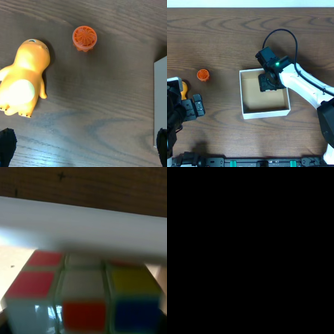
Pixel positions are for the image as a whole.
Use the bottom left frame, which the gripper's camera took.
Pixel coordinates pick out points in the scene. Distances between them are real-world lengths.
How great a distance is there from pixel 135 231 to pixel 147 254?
2.0cm

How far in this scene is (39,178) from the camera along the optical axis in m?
0.115

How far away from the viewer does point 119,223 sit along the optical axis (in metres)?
0.107

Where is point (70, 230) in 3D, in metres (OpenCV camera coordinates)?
(-0.008, -0.013, 0.096)

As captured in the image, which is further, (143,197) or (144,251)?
(143,197)

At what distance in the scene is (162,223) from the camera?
0.369 feet

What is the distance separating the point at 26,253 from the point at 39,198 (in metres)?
0.049

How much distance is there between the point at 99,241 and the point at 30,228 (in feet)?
0.144

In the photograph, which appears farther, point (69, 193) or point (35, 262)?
point (69, 193)

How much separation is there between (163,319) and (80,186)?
10.0cm

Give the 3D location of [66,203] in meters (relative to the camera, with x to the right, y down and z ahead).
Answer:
(-0.013, -0.037, 0.119)

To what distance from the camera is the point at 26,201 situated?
118 millimetres

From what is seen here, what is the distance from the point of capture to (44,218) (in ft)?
0.335

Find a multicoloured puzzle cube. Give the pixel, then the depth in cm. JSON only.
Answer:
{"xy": [83, 292], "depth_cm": 5.9}

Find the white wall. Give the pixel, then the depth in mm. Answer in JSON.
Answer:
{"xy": [86, 227], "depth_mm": 100}

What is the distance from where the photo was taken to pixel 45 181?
4.52 inches

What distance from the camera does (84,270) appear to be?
7.2 centimetres

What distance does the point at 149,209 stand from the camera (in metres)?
0.116

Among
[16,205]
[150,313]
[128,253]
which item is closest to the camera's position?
[150,313]
